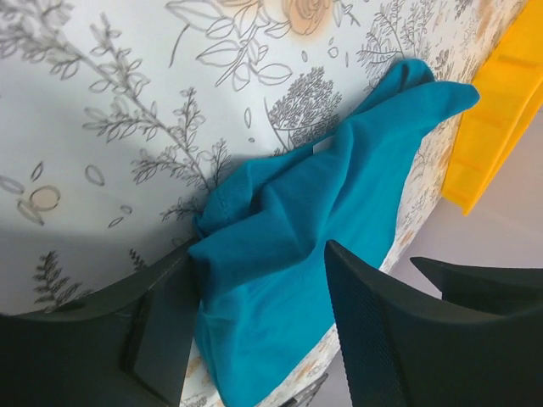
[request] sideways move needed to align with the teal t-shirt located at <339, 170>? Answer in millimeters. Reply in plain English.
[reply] Roughly 38 mm right.
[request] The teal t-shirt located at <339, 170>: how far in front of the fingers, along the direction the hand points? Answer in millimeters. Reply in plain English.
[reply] 36 mm from the fingertips.
